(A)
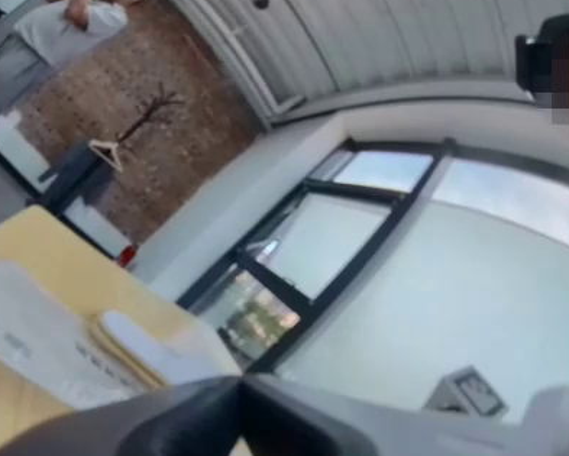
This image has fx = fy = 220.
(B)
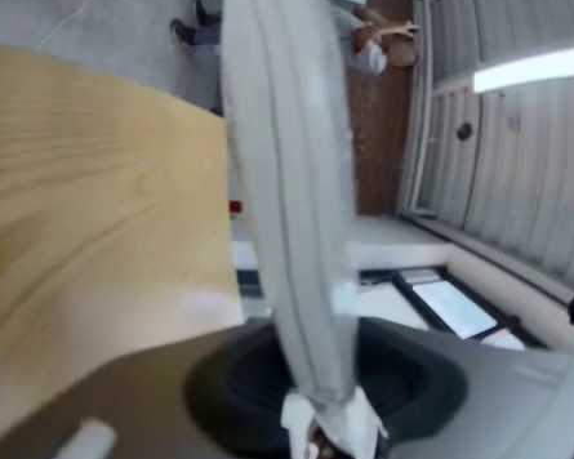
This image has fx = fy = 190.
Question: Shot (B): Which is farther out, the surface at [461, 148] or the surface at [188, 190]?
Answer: the surface at [461, 148]

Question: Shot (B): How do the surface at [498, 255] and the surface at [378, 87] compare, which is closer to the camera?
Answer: The surface at [498, 255], by the look of it.

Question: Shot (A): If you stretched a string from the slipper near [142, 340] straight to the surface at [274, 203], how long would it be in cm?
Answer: About 159 cm apart.

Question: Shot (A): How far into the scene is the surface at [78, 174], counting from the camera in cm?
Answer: I'd estimate 144 cm.

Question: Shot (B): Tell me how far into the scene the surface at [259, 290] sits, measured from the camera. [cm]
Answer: The surface at [259, 290] sits about 159 cm away.

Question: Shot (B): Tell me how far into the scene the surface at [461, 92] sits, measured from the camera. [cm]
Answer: Estimated at 145 cm.

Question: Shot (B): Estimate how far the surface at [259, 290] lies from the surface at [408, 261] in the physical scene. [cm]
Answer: About 138 cm.

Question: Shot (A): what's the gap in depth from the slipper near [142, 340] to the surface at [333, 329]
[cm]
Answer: Estimated 72 cm.

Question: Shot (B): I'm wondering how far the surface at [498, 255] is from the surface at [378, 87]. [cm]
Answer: 245 cm or so.

